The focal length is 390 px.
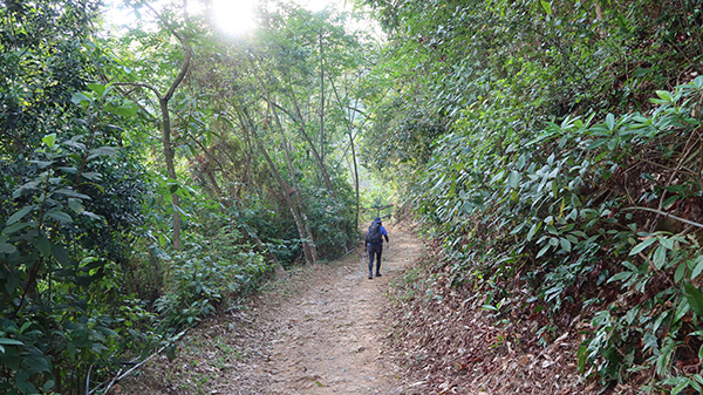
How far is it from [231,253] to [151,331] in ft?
12.8

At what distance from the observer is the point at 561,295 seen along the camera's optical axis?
152 inches

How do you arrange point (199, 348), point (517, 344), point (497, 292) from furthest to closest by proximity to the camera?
point (199, 348), point (497, 292), point (517, 344)

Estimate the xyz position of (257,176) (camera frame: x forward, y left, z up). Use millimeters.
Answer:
(14609, 3508, 784)

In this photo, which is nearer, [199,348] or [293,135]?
[199,348]

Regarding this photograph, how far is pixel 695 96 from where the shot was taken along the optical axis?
104 inches

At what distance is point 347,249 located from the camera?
16.9 metres

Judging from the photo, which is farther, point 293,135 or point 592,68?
point 293,135

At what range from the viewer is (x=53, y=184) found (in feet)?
8.72

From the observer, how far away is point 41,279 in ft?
10.6

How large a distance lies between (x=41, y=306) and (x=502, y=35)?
6.11 metres

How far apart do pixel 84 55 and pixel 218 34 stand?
6551 millimetres

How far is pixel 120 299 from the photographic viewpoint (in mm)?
4141

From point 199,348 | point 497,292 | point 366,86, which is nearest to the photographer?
point 497,292

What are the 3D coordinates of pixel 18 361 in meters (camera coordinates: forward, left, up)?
(2.35, 2.00, -0.98)

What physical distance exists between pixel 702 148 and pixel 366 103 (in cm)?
1491

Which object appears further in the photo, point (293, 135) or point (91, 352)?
point (293, 135)

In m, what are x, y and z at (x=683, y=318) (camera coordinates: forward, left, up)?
(2.61, -2.21, -0.80)

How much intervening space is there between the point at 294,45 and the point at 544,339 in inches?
474

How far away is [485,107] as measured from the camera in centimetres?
542

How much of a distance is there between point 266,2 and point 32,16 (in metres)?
9.34

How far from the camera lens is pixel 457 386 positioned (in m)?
4.30

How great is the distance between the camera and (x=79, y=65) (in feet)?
11.8
